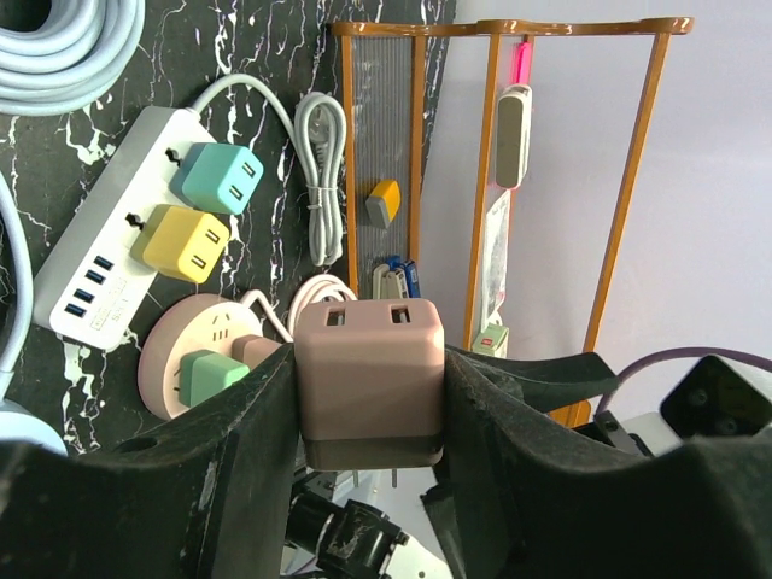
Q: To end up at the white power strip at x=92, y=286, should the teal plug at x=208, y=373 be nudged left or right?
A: left
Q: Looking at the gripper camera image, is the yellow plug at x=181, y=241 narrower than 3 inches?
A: yes
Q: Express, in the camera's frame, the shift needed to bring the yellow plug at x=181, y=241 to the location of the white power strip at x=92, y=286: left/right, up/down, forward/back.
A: 2 inches left, 1 inch down and 0 inches back
